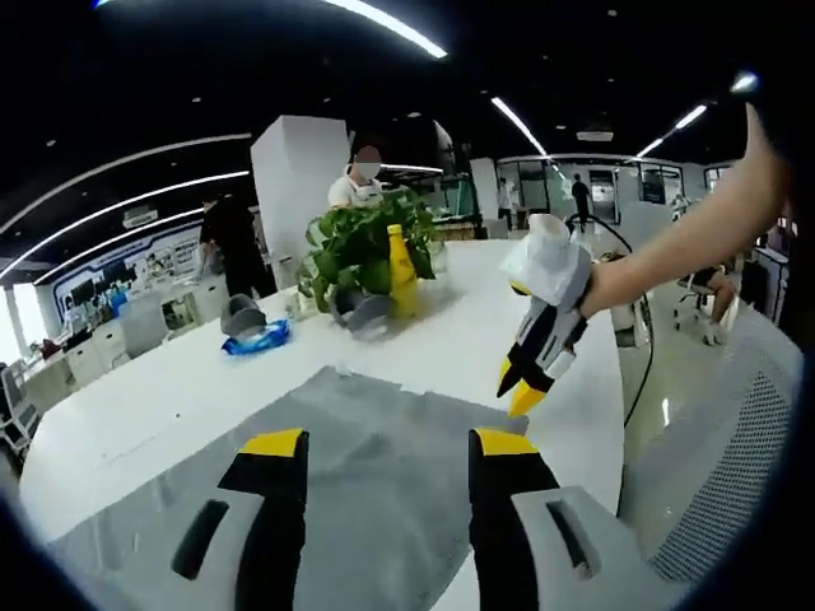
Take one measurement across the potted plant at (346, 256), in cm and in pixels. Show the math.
True size ≈ 37.5 cm
Edge pixels: (298, 271), (434, 229)
Size in pixels = √((434 - 298)² + (271 - 229)²) = 142 px
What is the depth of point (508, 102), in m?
2.943
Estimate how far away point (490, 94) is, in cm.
280.6
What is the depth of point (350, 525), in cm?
17.8
